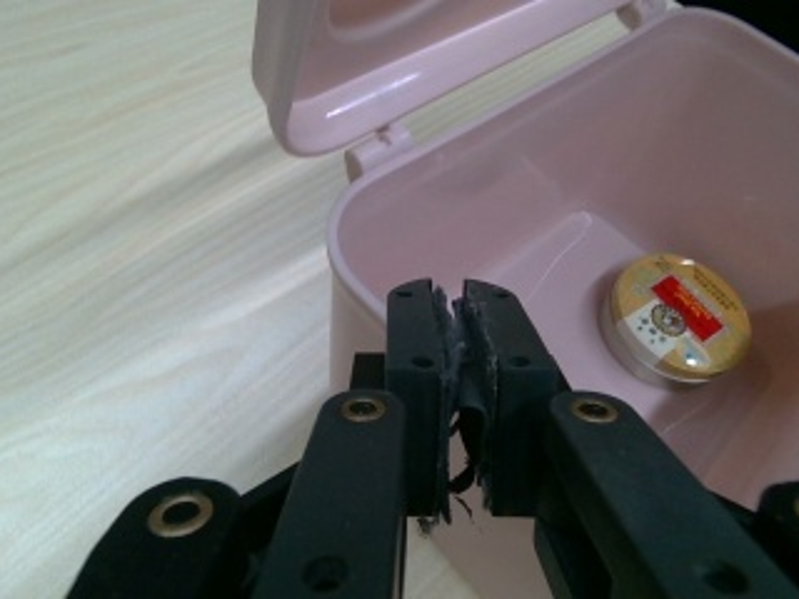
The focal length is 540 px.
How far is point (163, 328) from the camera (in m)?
0.255
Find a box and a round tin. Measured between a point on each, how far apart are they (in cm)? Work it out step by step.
Box: at (695, 148), depth ≈ 26.4 cm
Round tin: at (675, 328), depth ≈ 26.4 cm
Gap in the image plane ≈ 8.9 cm
Depth gap = 26.4 − 26.4 = 0.0 cm
Straight-line distance = √(gap in the image plane² + depth gap²) = √(8.9² + 0.0²) = 8.9 cm
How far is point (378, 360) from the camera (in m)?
0.092
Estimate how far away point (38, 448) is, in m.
0.220
